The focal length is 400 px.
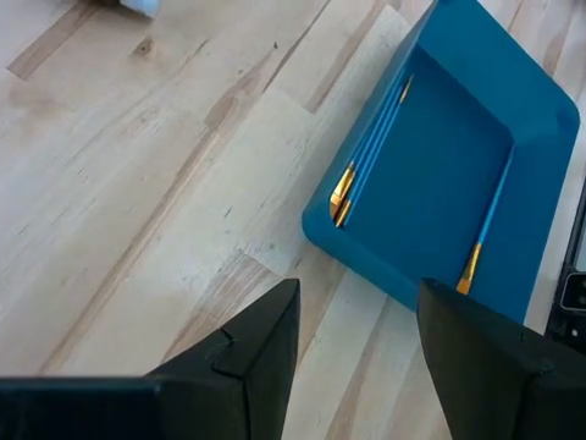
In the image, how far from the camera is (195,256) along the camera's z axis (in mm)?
277

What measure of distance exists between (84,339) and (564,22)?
2.085 feet

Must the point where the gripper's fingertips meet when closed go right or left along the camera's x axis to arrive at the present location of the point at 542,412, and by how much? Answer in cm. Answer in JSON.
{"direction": "right", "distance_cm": 1.6}

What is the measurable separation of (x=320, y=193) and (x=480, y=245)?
0.591ft

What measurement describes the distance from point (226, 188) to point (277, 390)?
0.744ft

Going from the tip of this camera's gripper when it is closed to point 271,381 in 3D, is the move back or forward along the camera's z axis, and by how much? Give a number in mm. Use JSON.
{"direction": "back", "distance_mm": 37}

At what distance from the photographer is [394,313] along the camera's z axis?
1.068 feet

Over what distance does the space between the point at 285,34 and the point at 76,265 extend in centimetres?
23.6

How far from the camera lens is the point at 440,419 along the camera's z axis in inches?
12.77

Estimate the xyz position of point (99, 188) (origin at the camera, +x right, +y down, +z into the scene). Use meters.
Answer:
(-0.123, -0.020, 0.263)

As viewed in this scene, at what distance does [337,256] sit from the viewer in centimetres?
30.0

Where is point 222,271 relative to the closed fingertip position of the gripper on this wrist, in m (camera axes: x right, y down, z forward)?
(-0.068, 0.016, 0.174)

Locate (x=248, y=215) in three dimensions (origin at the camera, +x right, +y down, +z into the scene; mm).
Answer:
(-32, -3, 295)

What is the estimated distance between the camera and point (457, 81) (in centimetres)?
39.7

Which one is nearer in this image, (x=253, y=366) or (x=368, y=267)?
(x=253, y=366)

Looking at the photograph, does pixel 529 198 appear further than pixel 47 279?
Yes

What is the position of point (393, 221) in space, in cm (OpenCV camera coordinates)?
(8.8, 0.2, 34.0)

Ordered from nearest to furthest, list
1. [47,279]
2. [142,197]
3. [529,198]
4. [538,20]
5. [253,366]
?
1. [253,366]
2. [47,279]
3. [142,197]
4. [529,198]
5. [538,20]

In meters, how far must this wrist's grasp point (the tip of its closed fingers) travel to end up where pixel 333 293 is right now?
0.205

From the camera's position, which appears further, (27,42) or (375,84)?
(375,84)

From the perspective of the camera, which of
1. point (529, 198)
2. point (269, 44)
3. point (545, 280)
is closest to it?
point (269, 44)

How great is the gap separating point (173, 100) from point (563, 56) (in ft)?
1.595

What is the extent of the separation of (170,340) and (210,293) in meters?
0.038

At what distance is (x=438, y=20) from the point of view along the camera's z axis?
0.355 m

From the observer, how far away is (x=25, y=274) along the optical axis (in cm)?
24.2

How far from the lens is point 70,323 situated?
24.5cm

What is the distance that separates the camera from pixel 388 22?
14.86 inches
